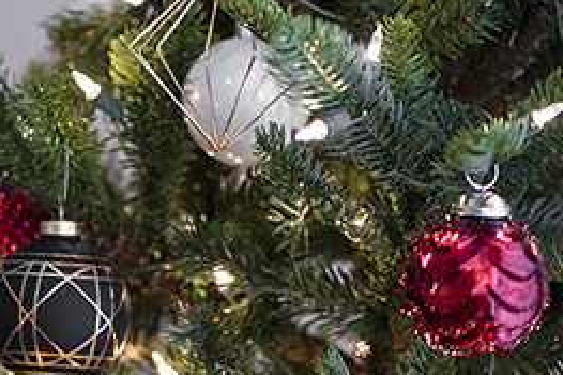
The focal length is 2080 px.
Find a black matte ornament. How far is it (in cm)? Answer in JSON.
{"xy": [56, 309], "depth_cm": 117.0}
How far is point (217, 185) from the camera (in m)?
1.352
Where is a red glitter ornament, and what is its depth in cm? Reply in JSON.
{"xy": [476, 279], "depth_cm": 101.9}
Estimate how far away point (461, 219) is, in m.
1.034
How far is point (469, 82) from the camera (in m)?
1.250
